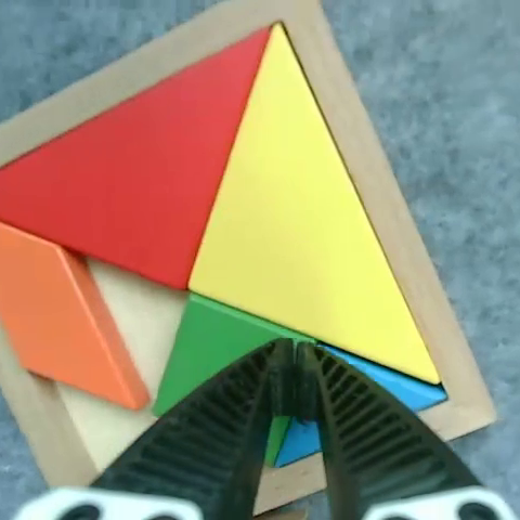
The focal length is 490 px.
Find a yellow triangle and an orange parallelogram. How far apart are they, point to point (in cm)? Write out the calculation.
Yellow triangle: at (298, 239), depth: about 12.2 cm
Orange parallelogram: at (55, 314), depth: about 13.1 cm
Difference across the image: about 6.8 cm
Depth difference = 13.1 - 12.2 = 0.9 cm
Straight-line distance = sqrt(difference across the image^2 + depth difference^2) = sqrt(6.8^2 + 0.9^2) = 6.9 cm
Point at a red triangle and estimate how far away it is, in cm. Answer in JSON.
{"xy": [131, 179], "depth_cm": 12.5}
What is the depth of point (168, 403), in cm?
13.1
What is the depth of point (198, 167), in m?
0.122
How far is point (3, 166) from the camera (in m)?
0.128
